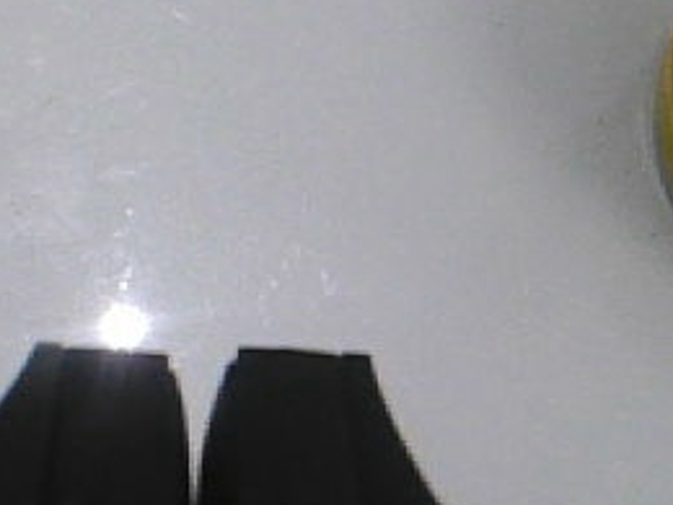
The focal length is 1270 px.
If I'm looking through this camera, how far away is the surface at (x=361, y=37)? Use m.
About 0.442 m
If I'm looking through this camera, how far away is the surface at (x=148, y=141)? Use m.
About 0.404 m
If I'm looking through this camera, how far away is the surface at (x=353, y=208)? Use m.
About 0.399 m
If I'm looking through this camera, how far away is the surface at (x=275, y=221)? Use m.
About 0.393 m
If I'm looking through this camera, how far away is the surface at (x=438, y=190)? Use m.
About 0.407 m
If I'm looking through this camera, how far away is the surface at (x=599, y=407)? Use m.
About 0.370 m
